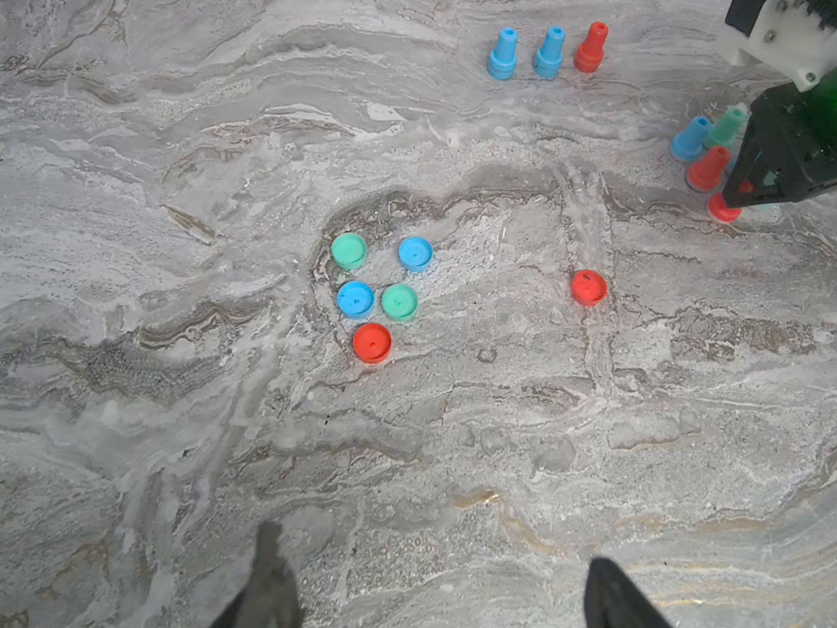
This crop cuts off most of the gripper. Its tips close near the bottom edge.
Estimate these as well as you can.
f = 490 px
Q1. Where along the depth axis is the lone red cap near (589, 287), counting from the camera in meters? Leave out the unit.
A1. 0.378

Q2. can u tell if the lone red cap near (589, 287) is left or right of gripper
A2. right

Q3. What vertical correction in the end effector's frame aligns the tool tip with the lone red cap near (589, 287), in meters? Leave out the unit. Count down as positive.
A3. 0.068

